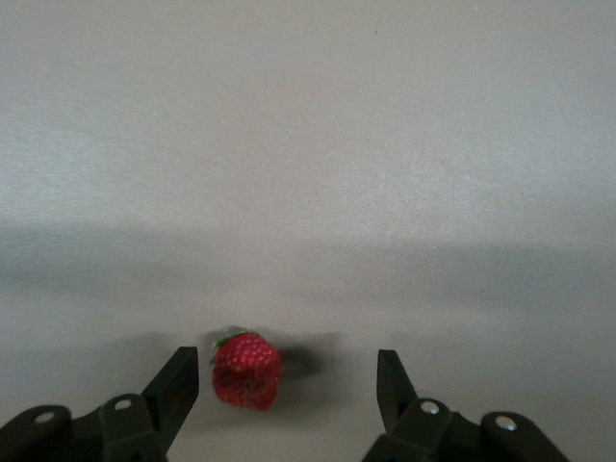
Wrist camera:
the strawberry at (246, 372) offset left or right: 0.7 in left
